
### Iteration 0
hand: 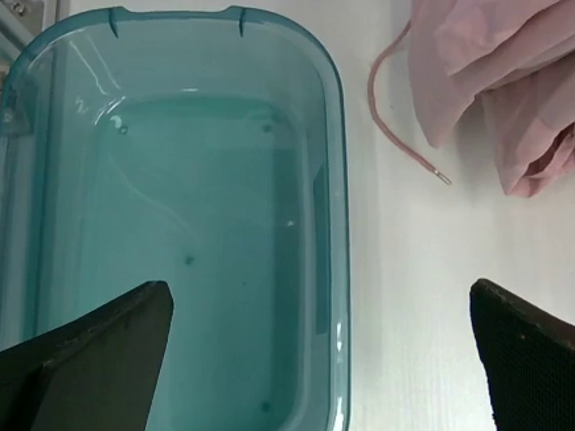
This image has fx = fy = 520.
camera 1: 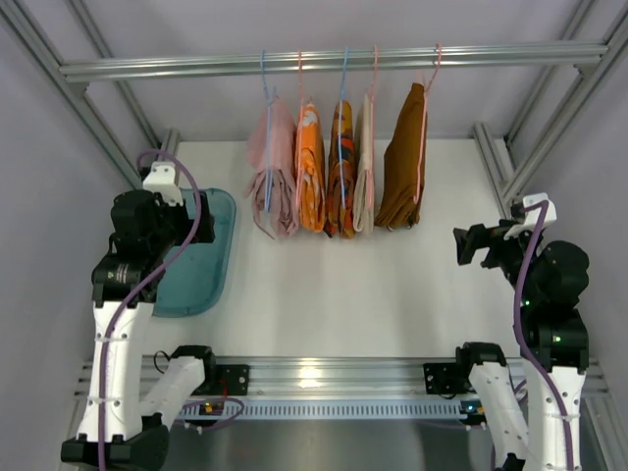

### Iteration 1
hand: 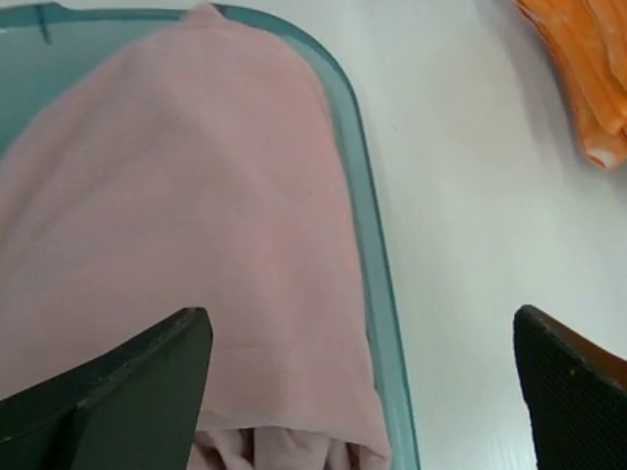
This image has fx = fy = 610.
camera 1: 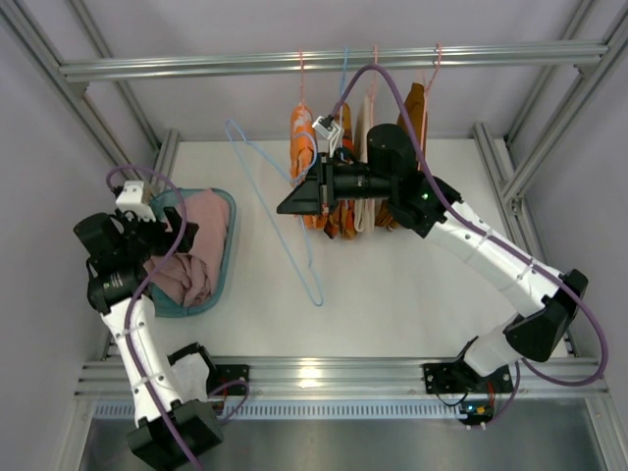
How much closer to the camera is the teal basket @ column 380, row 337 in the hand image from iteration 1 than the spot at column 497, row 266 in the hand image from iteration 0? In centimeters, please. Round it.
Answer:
11 centimeters.

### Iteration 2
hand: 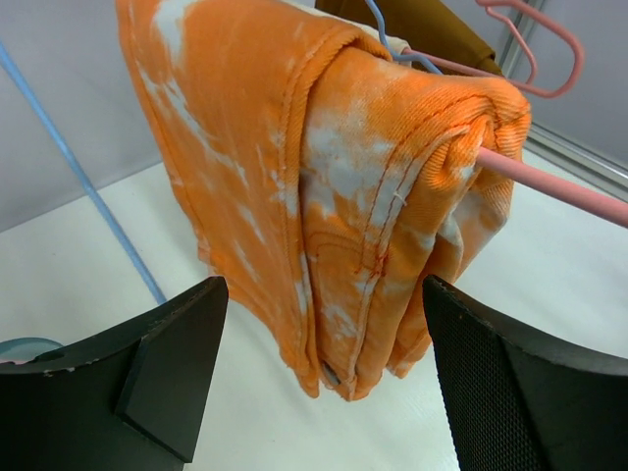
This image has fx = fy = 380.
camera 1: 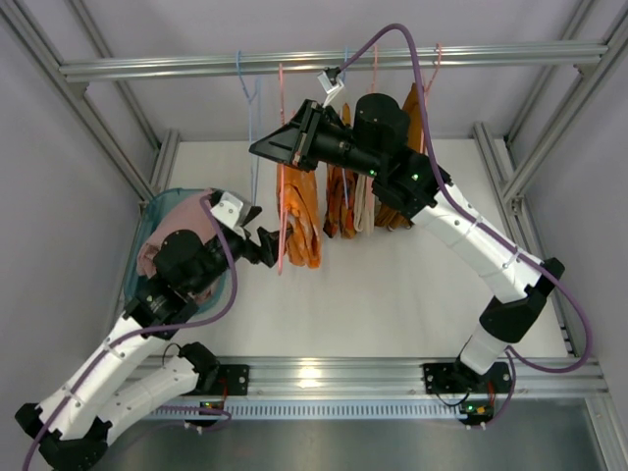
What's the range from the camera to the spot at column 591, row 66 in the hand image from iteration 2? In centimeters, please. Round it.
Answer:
Approximately 64 centimeters.
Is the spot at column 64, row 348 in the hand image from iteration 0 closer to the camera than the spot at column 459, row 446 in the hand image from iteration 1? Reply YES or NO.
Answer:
YES.
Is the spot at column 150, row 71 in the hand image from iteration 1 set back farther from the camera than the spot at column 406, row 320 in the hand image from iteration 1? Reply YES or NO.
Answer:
NO.
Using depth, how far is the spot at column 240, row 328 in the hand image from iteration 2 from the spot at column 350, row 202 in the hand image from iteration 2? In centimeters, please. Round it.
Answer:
Approximately 39 centimeters.
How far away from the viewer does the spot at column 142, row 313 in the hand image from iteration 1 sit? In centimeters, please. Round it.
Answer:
Approximately 22 centimeters.
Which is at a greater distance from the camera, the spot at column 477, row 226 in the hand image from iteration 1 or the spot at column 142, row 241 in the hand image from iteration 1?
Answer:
The spot at column 477, row 226 in the hand image from iteration 1.
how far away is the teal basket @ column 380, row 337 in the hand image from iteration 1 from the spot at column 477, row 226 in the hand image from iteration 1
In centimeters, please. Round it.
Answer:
Approximately 16 centimeters.
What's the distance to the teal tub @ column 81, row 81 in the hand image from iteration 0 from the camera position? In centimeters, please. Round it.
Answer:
Approximately 44 centimeters.
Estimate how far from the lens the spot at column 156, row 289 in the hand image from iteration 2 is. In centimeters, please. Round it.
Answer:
Approximately 52 centimeters.
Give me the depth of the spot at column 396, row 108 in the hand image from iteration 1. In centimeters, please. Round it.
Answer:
Approximately 46 centimeters.
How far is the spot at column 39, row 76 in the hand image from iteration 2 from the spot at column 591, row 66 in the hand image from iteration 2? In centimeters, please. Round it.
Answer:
Approximately 84 centimeters.
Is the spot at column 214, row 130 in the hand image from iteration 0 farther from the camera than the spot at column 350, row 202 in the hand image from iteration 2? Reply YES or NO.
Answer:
YES.
